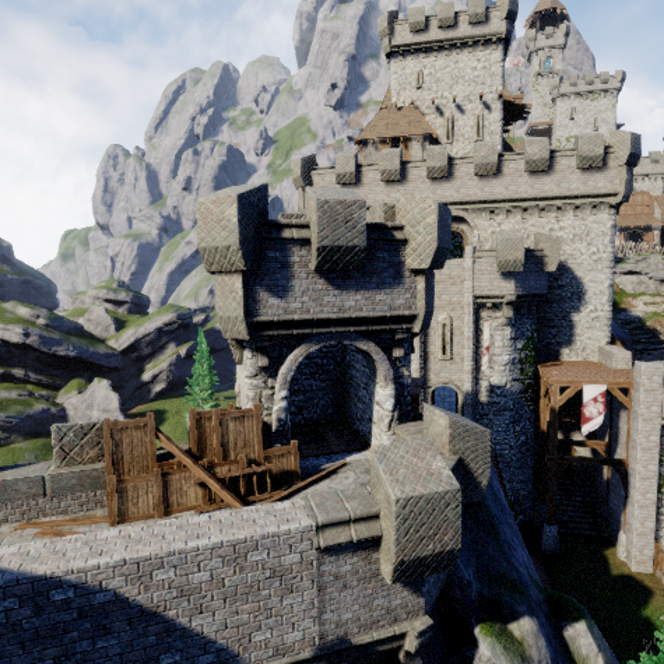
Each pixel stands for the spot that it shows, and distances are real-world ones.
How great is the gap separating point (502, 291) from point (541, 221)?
6.75 m

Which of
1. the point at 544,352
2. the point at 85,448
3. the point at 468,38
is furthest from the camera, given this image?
the point at 468,38

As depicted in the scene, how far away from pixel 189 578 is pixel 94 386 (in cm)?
5650

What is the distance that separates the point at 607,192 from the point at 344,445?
23.3 meters

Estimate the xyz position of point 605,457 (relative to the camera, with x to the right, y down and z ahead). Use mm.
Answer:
(14709, 6737, 23401)

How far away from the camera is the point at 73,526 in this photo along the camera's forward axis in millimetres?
10282

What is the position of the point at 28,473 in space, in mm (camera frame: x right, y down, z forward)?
(-6979, 3256, 10671)

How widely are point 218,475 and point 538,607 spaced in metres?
9.08

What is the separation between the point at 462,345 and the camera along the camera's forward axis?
25915mm

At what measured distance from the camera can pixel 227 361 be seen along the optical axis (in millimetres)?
75374

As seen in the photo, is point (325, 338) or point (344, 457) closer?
point (325, 338)

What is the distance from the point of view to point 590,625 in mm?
12314

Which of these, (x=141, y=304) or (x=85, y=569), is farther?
(x=141, y=304)

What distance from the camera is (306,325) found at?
12094 mm

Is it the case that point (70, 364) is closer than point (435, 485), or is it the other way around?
point (435, 485)

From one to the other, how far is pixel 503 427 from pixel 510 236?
36.0ft

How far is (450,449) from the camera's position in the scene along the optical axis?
1082 cm

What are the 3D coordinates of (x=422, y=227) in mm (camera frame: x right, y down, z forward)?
(2524, -2894, 12214)

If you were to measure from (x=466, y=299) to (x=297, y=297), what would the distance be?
1587 cm

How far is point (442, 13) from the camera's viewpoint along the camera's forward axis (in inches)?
1494

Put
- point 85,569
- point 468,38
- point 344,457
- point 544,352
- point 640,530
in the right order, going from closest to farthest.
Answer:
point 85,569 → point 344,457 → point 640,530 → point 544,352 → point 468,38

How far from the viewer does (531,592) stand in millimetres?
11809

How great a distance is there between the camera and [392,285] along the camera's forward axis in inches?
494
